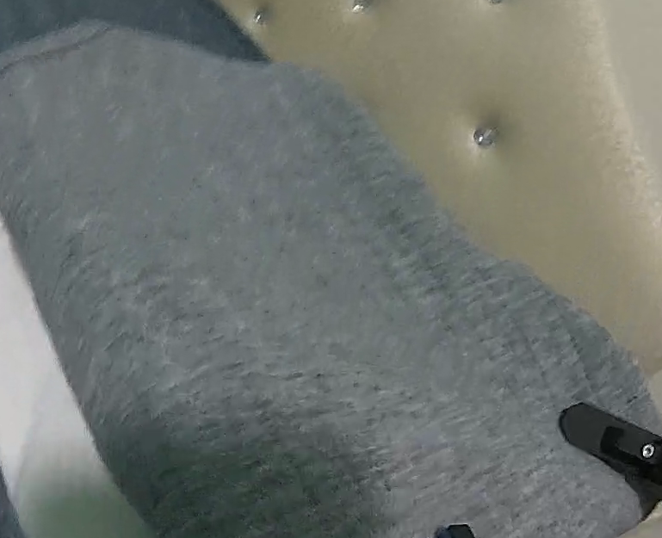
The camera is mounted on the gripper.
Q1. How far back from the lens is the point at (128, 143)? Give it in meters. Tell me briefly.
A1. Seen from the camera, the point at (128, 143) lies at a depth of 0.200m.

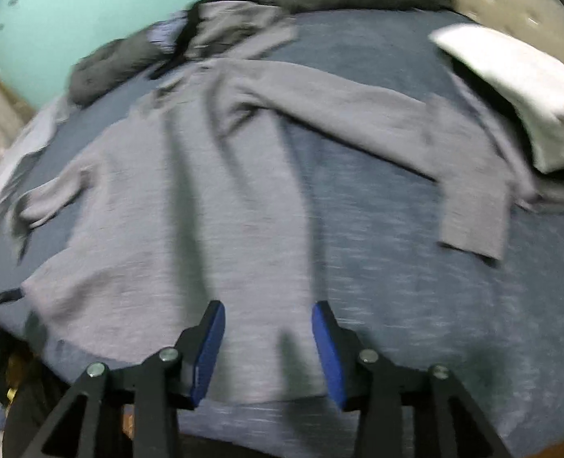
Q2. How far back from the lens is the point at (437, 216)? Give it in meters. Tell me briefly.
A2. Seen from the camera, the point at (437, 216) lies at a depth of 0.198m.

